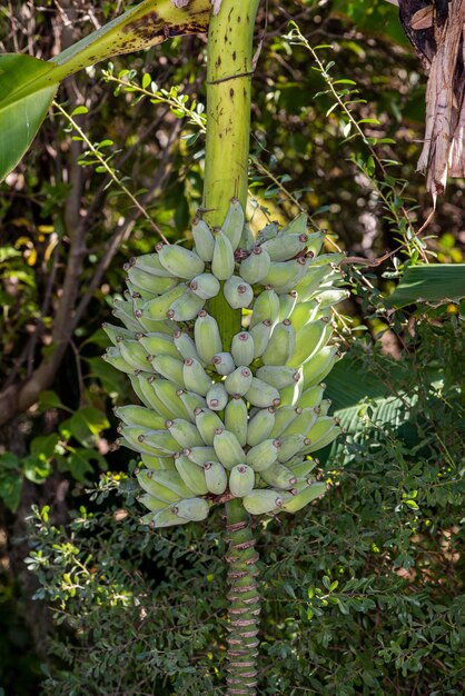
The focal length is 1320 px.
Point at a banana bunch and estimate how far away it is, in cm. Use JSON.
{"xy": [237, 381], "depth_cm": 213.9}
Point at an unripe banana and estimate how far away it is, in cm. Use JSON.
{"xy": [207, 337], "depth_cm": 216.9}
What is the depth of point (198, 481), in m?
2.170
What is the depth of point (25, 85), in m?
2.373
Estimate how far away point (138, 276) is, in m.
2.276
